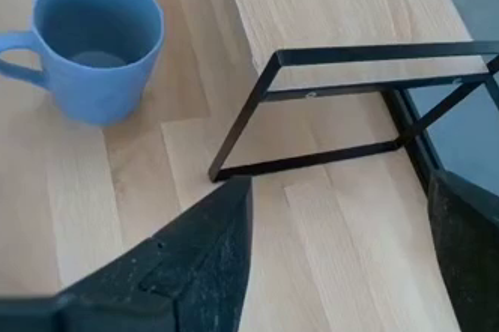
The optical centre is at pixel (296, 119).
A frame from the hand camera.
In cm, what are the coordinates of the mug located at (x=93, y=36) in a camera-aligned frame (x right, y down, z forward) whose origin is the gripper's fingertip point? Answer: (-17.5, -8.6, 29.5)
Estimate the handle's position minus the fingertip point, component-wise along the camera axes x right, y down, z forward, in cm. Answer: (-19.1, -7.0, 21.4)
